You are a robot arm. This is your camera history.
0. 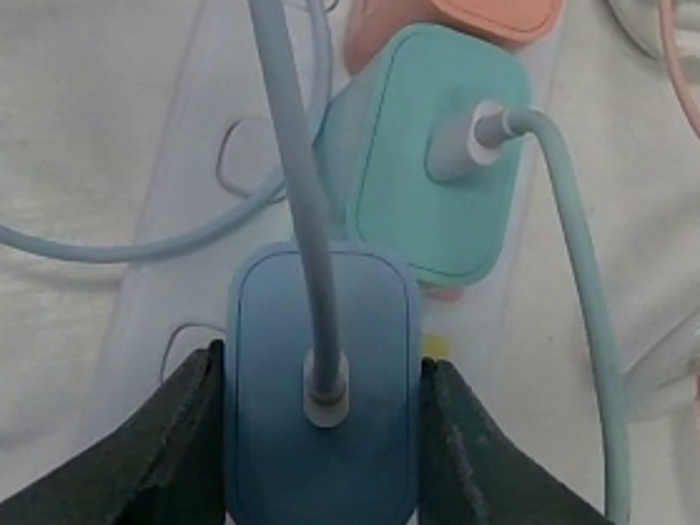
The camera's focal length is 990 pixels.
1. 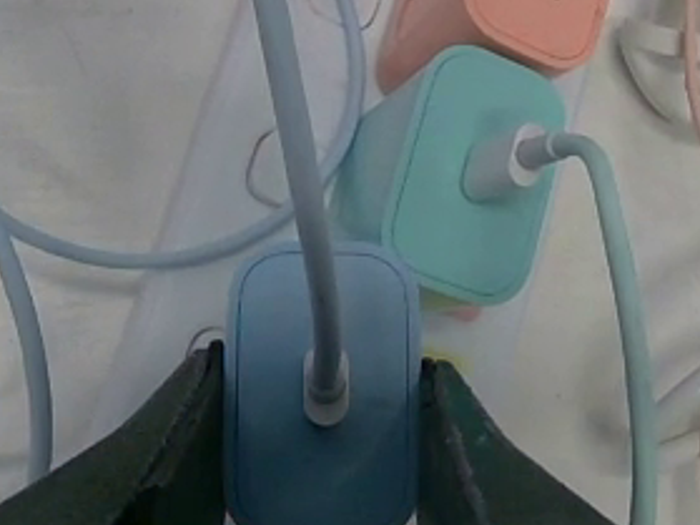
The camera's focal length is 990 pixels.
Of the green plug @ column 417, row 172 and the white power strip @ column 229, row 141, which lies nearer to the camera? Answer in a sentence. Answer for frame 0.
The green plug is nearer.

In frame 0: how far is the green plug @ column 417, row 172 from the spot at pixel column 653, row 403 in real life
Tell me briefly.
About 12.1 cm.

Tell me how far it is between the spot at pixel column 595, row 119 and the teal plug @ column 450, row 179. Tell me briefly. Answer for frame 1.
Roughly 10.7 cm.

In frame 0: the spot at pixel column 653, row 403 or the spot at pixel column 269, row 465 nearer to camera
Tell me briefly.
The spot at pixel column 269, row 465.

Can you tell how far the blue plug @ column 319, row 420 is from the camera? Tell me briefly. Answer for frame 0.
Maybe 11.4 cm.

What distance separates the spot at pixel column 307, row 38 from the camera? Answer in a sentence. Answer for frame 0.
The spot at pixel column 307, row 38 sits about 22.5 cm away.

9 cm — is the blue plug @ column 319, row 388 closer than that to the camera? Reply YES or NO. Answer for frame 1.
NO.

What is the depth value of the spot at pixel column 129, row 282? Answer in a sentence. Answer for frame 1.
It's about 21.6 cm away.

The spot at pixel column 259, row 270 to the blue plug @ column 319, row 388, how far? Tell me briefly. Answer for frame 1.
Just about 2.0 cm.

